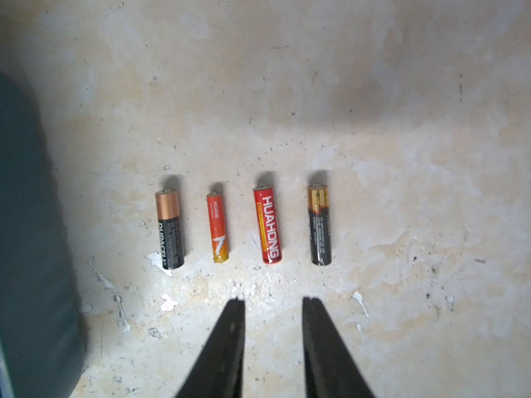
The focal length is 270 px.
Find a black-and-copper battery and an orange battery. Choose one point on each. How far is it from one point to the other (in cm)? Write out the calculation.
Black-and-copper battery: pixel (317, 191), depth ≈ 17.7 cm
Orange battery: pixel (214, 198), depth ≈ 17.9 cm
Gap in the image plane ≈ 6.7 cm
Depth gap = 17.9 - 17.7 = 0.2 cm
Distance = √(gap in the image plane² + depth gap²) = √(6.7² + 0.2²) = 6.7 cm
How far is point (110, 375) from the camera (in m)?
0.201
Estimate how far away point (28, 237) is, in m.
0.163
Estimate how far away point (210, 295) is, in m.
0.195
